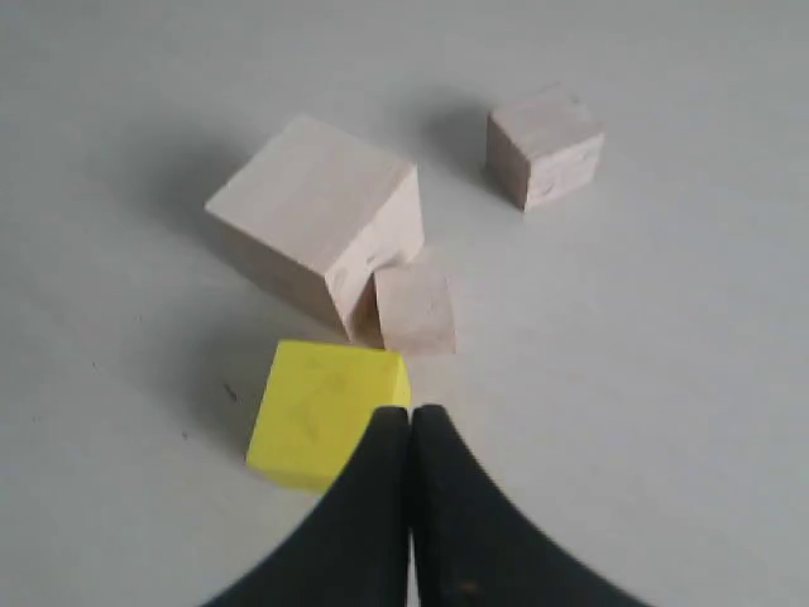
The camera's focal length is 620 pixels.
Looking at this photo, which side of the small pale wood cube at (544, 138) holds the yellow cube at (324, 391), left or right? Answer: left
Which side of the yellow cube at (324, 391) needs a block so the small pale wood cube at (544, 138) can't slide sideways into it, right or left, from the camera's view? Answer: right
Scanning the photo bottom row first and moving up, which gets encountered later, the yellow cube at (324, 391) or the large pale wood cube at (321, 209)? Answer: the large pale wood cube
